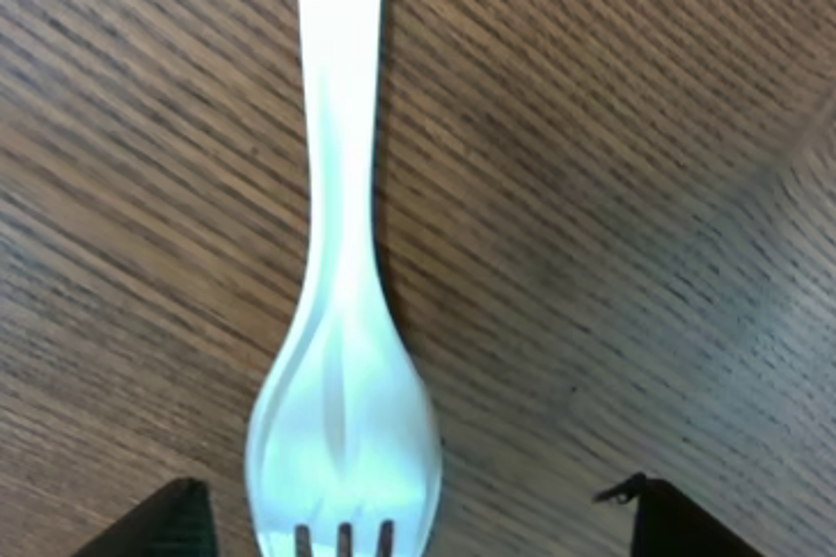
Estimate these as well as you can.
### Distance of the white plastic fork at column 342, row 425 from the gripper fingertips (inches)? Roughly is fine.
I estimate 1 in.

